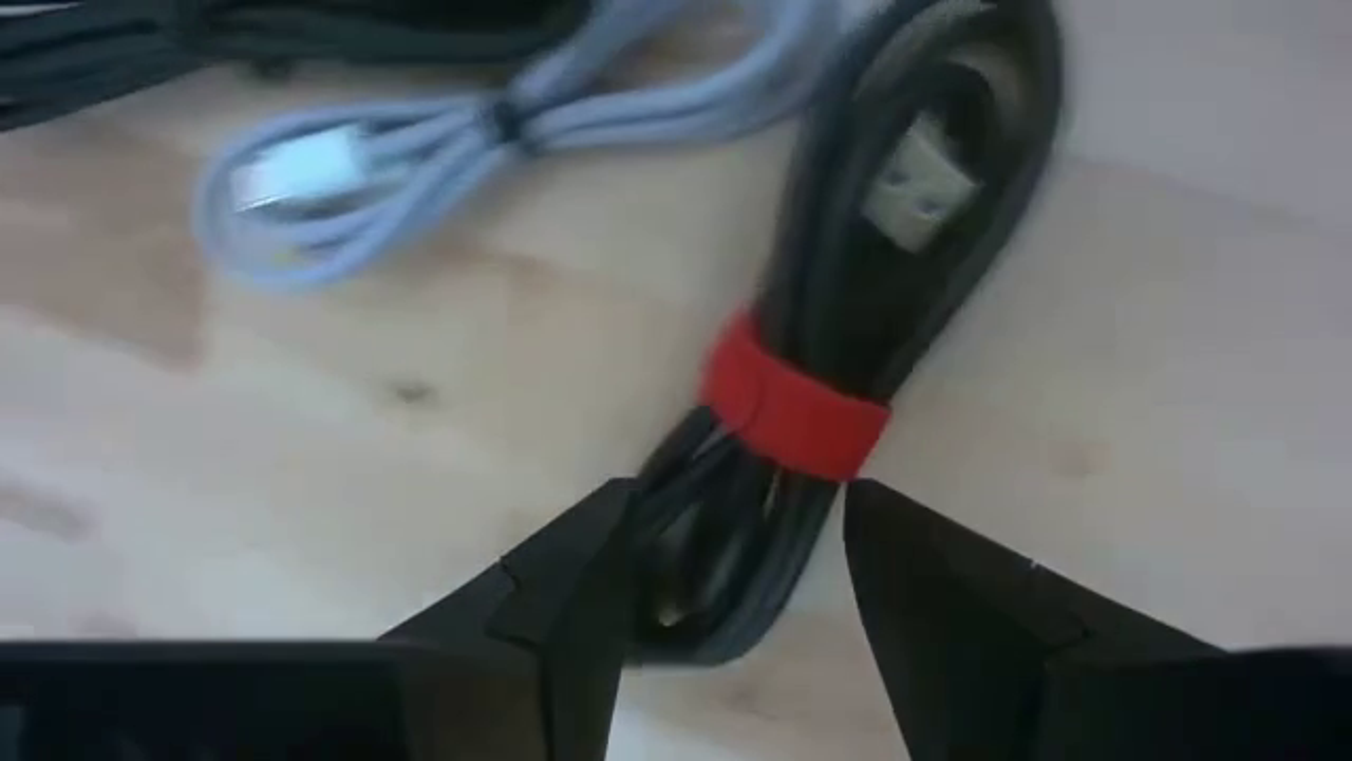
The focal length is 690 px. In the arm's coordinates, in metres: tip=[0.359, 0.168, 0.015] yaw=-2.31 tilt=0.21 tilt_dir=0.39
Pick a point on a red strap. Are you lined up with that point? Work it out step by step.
Red strap: pixel (738, 392)
Where the gripper would land: (748, 484)
Error right in the image ~ -0.001 m
Error up in the image ~ 0.016 m
Image right, in the arm's axes = (cos(yaw), sin(yaw)) = (cos(-2.31), sin(-2.31)) = (-0.674, -0.739)
Image up, in the arm's axes = (-sin(yaw), cos(yaw)) = (0.739, -0.674)
Move = error right * image right + error up * image up = -0.001 * (-0.674, -0.739) + 0.016 * (0.739, -0.674) = (0.012, -0.010) m
Target = tip + move = (0.359, 0.168) + (0.012, -0.010) = (0.371, 0.158) m
Length of the move = sqrt(0.012**2 + (-0.010)**2) = 0.016 m
Lined up (within 0.02 m)? 0.016 < 0.02, so yes
